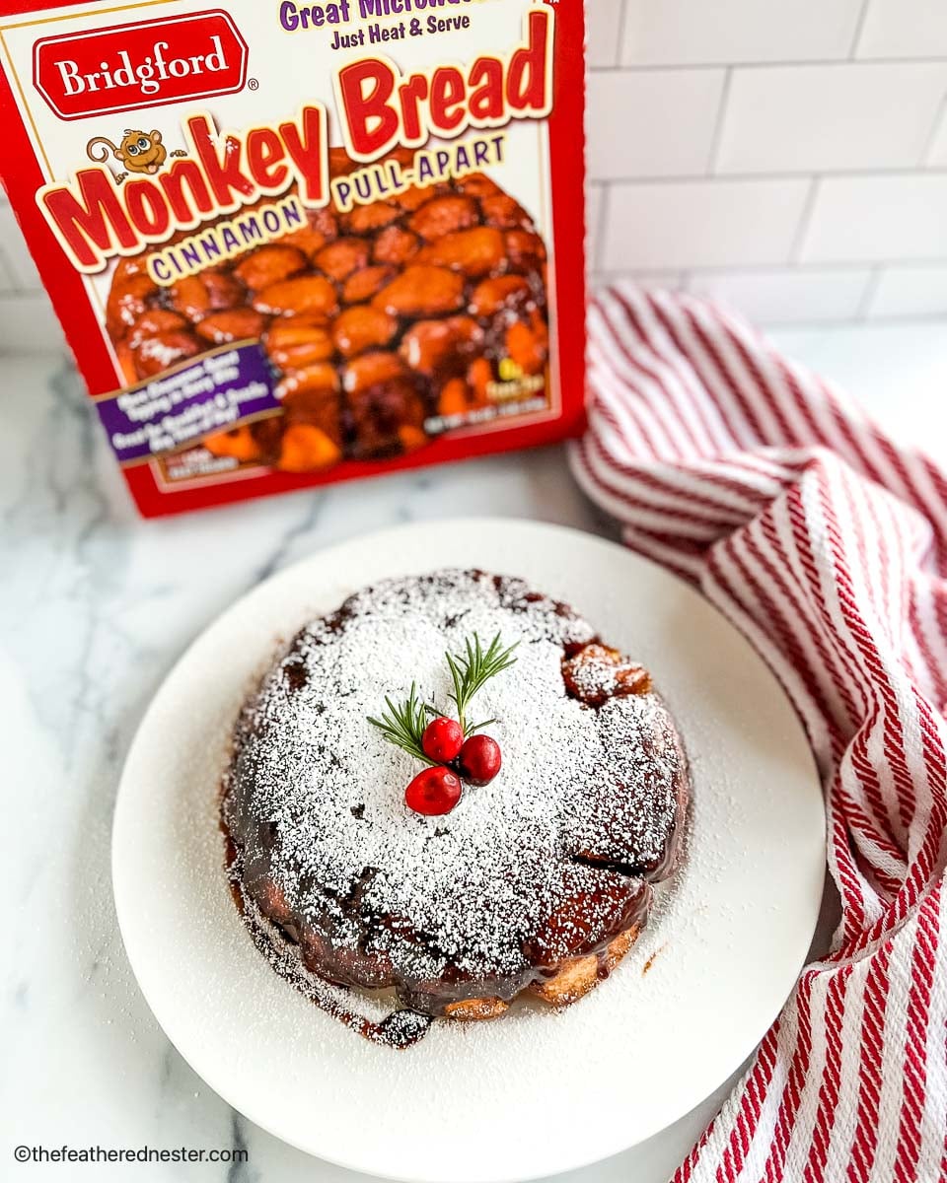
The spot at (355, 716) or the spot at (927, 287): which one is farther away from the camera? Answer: spot at (927, 287)
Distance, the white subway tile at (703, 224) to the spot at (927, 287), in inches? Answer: 7.3
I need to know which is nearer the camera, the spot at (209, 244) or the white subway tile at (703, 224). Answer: spot at (209, 244)
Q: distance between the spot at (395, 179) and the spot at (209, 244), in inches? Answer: 4.6
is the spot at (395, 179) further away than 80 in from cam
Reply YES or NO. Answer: NO
